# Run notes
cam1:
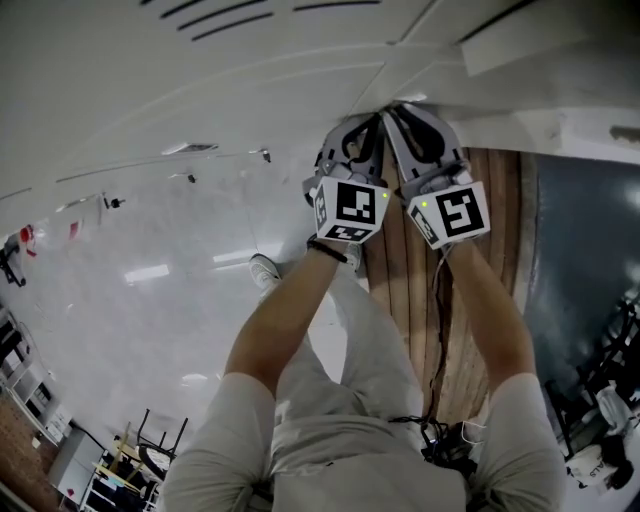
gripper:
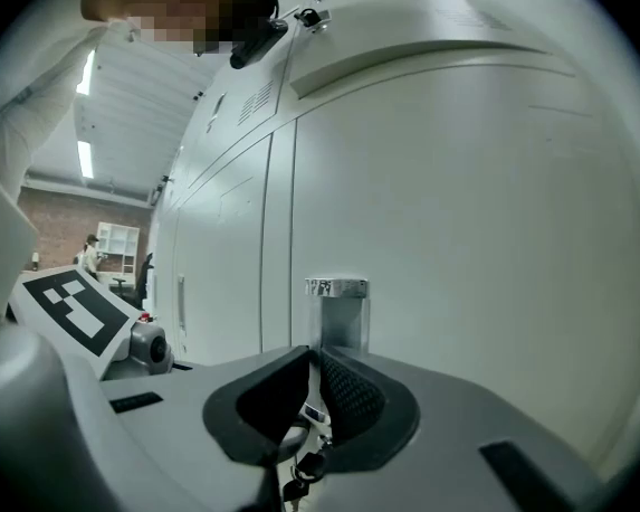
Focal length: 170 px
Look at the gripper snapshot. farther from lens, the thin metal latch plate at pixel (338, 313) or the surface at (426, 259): thin metal latch plate at pixel (338, 313)
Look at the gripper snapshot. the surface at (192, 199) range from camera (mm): 262
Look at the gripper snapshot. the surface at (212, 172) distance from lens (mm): 225
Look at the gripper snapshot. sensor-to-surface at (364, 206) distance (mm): 99
